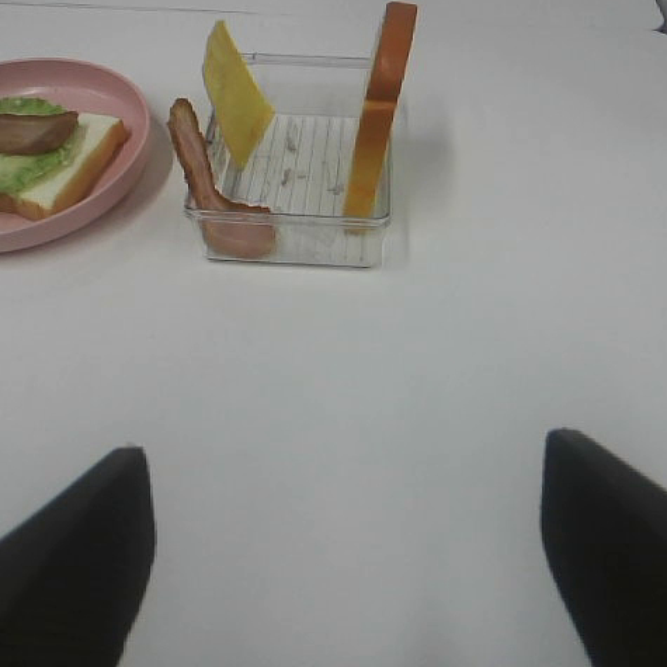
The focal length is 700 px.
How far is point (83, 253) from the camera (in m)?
0.484
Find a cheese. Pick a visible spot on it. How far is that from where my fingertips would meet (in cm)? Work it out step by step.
Where the fingertips would meet: pixel (338, 486), depth ~ 12.0 cm
Cheese: pixel (245, 113), depth ~ 54.5 cm
Forward = object depth - fingertip depth = 54.5 - 12.0 = 42.5 cm
Right of the fingertips ~ -7.1 cm
Down from the fingertips ~ -17.9 cm
Straight-line distance = sqrt(forward**2 + right**2 + down**2) = sqrt(42.5**2 + (-7.1)**2 + (-17.9)**2) = 46.7 cm
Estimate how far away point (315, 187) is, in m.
0.529
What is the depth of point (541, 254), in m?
0.485
